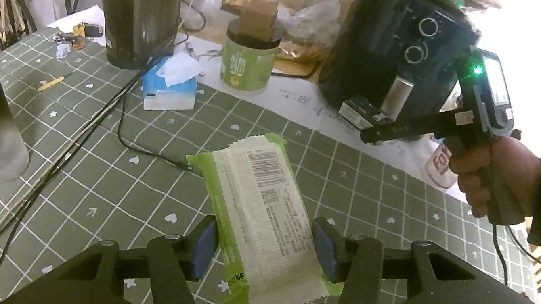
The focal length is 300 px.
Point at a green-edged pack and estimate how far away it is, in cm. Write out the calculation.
Position in the image: (264, 208)
Opposite edges: (219, 235), (306, 212)
Size in the image = √((306 − 219)² + (235 − 212)²) = 90 px
Physical size ≈ 4.3 cm
Distance = focal length × physical size / size in the image = 300 × 4.3 / 90 = 14.3 cm
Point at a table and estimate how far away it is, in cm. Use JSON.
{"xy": [79, 176], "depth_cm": 35.7}
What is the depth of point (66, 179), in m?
0.348
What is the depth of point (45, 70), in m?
0.478
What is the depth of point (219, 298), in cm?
30.3
